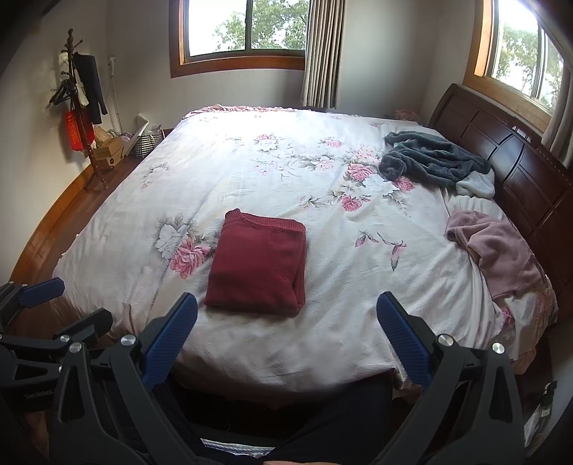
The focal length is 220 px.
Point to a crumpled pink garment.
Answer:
(497, 250)

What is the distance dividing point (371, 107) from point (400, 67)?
0.56 metres

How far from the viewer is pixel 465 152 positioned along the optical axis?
835 mm

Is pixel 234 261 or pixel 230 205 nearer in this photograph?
pixel 234 261

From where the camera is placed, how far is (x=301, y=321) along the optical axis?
0.47 m

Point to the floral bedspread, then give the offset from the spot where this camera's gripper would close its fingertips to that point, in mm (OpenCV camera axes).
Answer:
(229, 171), offset (-250, -303, 756)

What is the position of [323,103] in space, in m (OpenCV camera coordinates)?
(0.325, -1.197, 1.721)

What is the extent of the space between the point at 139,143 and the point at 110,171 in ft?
1.45

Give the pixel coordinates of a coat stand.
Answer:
[77, 108]

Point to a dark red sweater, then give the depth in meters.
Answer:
(258, 264), 0.543 meters

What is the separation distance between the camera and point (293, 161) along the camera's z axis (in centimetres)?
97.3

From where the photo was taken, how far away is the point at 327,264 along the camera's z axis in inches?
22.99

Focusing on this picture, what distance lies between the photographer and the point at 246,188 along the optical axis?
2.668 feet

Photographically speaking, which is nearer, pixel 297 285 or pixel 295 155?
pixel 297 285

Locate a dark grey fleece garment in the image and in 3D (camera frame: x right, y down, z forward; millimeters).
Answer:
(433, 163), at (717, -348, 856)

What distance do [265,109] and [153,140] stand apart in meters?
1.31

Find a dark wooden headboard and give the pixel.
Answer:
(519, 157)

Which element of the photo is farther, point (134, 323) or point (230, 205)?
point (230, 205)

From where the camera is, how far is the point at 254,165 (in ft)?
3.06

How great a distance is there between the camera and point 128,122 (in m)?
1.86

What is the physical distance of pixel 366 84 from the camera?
1607 mm

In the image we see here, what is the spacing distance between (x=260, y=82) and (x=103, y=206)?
176.7 centimetres

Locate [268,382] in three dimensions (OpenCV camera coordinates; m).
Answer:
(-0.042, 0.318, 0.389)
